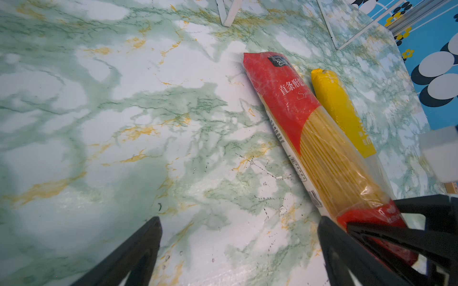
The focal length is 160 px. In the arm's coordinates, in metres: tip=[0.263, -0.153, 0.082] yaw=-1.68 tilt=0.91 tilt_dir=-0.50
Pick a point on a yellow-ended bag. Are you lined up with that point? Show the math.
Yellow-ended bag: pixel (339, 106)
Spot straight below the gripper: (204, 213)
Offset right in the picture ≈ 0.201 m
Offset up in the picture ≈ 0.140 m
Picture right, in the arm's axes = (cos(yaw), sin(yaw)) = (cos(-1.68), sin(-1.68)) = (-0.109, -0.994)
Picture up, in the arm's axes = (-sin(yaw), cos(yaw)) = (0.994, -0.109)
Move = offset right × picture right + offset up × picture up = 0.201 × (-0.109, -0.994) + 0.140 × (0.994, -0.109) = (0.117, -0.215) m
New position = tip + move = (0.263, -0.153) + (0.117, -0.215) = (0.380, -0.368) m
Length of the move = √(0.117² + (-0.215)²) = 0.245 m
Lined up (within 0.02 m)? 0.245 ≥ 0.02, so no
